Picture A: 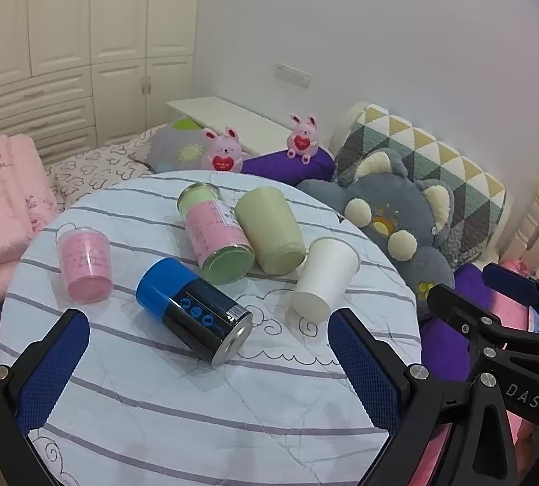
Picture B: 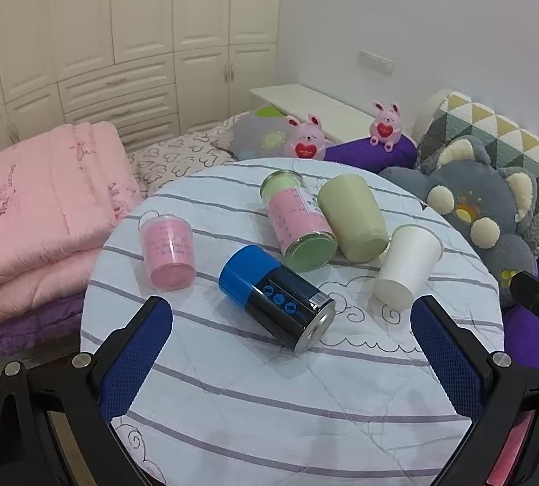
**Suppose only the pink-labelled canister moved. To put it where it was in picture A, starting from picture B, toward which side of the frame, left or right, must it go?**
Left

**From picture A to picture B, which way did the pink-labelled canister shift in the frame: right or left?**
Right

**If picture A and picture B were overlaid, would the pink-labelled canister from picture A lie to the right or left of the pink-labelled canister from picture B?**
Left

